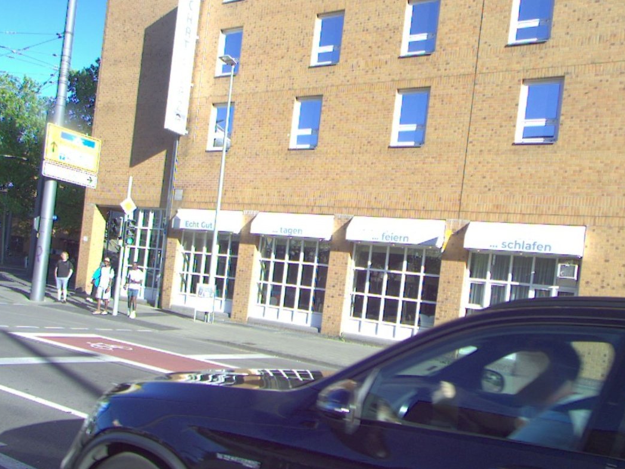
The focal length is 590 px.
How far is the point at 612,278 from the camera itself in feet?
49.5

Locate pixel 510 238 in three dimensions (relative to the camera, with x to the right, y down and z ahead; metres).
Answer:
(5.45, 0.11, 16.23)

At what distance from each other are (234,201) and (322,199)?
3.78 metres

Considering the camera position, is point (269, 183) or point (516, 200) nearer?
point (516, 200)

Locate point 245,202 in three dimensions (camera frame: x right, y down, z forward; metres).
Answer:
(-2.46, -1.10, 21.77)

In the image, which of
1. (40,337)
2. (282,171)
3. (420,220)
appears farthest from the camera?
(282,171)

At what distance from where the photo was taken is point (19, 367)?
8.25 metres

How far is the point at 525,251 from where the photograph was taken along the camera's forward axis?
15.9 meters

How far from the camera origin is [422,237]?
57.6 feet

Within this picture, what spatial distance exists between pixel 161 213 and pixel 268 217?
5.76m

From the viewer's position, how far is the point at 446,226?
17586 millimetres

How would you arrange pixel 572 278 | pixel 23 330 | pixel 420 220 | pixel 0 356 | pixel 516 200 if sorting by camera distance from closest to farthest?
pixel 0 356 → pixel 23 330 → pixel 572 278 → pixel 516 200 → pixel 420 220

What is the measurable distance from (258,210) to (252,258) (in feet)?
5.55

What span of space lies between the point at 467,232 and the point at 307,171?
6.20m

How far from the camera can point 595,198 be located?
51.1 feet

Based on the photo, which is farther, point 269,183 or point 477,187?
point 269,183

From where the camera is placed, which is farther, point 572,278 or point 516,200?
point 516,200

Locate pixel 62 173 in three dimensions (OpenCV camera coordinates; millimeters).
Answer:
(-9005, -2079, 21680)

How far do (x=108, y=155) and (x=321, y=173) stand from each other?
11.1 m

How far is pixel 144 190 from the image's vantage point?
2484 centimetres

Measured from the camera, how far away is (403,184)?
1854cm

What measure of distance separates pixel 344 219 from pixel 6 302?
1185cm

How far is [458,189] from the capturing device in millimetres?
17611
